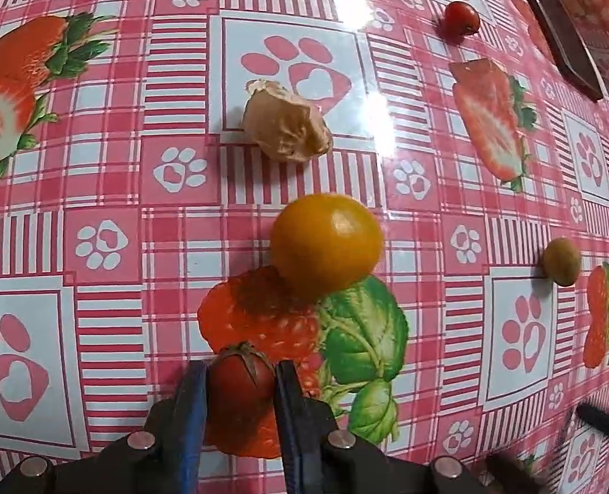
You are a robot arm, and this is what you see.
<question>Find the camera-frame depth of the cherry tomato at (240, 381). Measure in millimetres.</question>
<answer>About 102 mm</answer>
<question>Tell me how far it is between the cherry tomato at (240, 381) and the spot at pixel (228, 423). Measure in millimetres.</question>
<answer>About 30 mm</answer>
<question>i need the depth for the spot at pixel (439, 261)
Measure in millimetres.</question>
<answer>About 152 mm</answer>
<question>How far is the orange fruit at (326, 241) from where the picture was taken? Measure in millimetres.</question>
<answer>About 106 mm</answer>
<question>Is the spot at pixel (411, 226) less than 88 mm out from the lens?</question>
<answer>No</answer>
